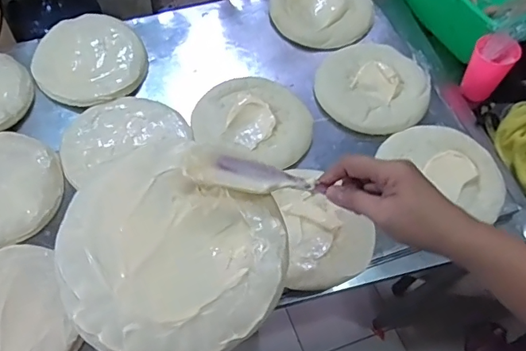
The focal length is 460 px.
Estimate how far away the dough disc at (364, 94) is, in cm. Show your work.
Opposite edges: (313, 88), (431, 88)
True size ≈ 21.2 cm
Size in the image = 431 − 313 = 118 px
Distance = focal length × true size ÷ size in the image = 460 × 21.2 ÷ 118 = 82.6 cm
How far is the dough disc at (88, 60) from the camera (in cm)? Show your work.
Opposite edges: (31, 62), (148, 61)
True size ≈ 21.5 cm
Size in the image = √((148 − 31)² + (62 − 61)²) = 117 px
Distance = focal length × true size ÷ size in the image = 460 × 21.5 ÷ 117 = 84.5 cm
